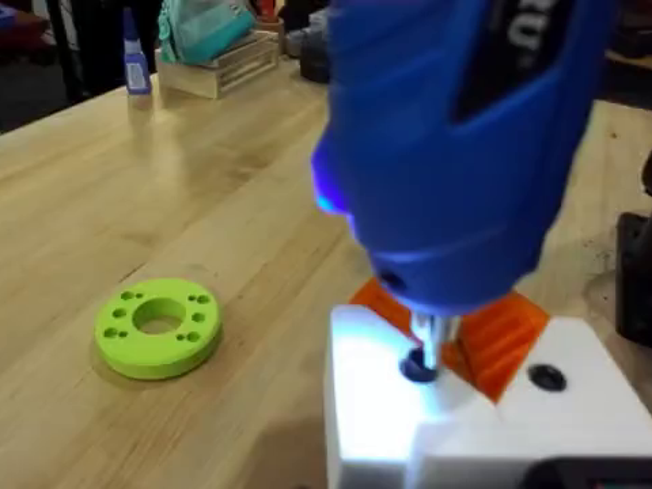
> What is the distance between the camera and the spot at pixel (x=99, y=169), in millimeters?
560mm
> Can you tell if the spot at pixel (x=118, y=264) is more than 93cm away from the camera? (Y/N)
N
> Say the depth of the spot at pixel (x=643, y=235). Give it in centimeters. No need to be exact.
45cm
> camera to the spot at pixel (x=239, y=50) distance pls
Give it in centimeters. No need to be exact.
77cm
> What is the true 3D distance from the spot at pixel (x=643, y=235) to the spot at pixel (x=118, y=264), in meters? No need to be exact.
0.47m
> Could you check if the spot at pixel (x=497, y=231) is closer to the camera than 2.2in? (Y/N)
N
